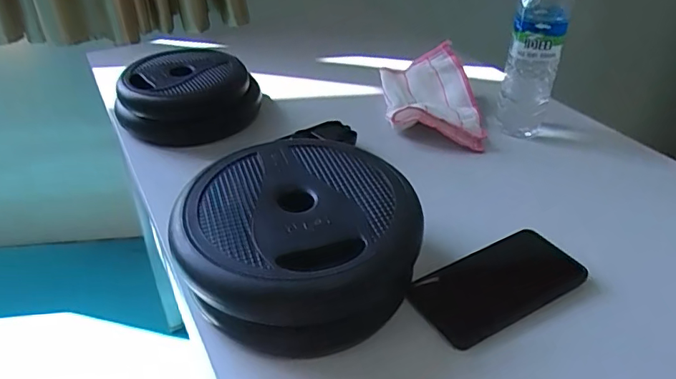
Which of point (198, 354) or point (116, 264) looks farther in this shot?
point (116, 264)

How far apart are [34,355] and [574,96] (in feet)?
6.07

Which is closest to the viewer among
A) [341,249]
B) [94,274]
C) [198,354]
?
[341,249]

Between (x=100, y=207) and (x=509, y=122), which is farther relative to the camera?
(x=100, y=207)

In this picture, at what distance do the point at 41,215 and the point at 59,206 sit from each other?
0.260ft

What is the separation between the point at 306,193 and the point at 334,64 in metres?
0.50

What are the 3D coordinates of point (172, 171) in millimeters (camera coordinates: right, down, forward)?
(-216, -23, 664)

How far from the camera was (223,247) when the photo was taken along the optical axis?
0.38 m

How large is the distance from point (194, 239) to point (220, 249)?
0.079 ft

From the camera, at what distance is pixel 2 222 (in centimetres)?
175.1

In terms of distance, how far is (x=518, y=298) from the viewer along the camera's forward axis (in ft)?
1.48

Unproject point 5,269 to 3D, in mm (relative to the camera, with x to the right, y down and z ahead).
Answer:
(-987, 239, 1493)

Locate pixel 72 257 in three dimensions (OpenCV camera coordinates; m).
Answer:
(-0.814, 0.210, 1.552)

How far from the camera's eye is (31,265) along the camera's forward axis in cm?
151.6

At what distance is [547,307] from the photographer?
0.45 m

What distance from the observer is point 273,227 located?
0.40 metres

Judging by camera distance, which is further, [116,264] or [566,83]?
[566,83]

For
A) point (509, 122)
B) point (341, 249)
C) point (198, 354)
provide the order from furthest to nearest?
point (198, 354), point (509, 122), point (341, 249)

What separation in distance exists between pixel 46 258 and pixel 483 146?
1.42m

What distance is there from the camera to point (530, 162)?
2.186 feet

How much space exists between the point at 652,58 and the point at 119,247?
1788mm

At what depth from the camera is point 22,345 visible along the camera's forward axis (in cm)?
136.4

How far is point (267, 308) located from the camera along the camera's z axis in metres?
0.36
